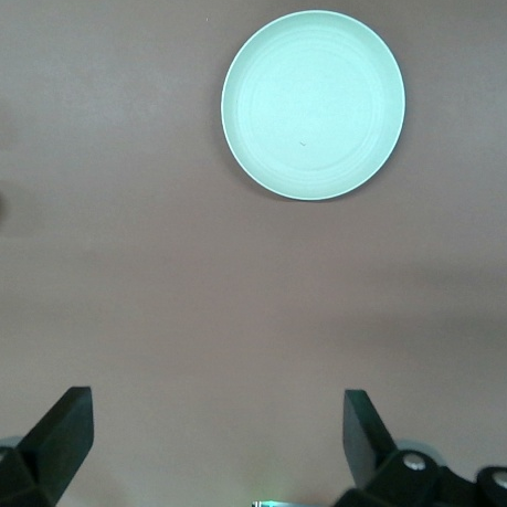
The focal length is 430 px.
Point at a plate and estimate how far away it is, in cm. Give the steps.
Position in the image: (312, 103)
Endpoints: (313, 10), (313, 199)
Apparent size = 199 - 10 = 189 px
Physical size ≈ 22.8 cm
Depth = focal length × physical size / apparent size = 430 × 22.8 / 189 = 51.9 cm
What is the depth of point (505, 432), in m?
0.621
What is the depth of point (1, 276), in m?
0.629
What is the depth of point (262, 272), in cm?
59.9
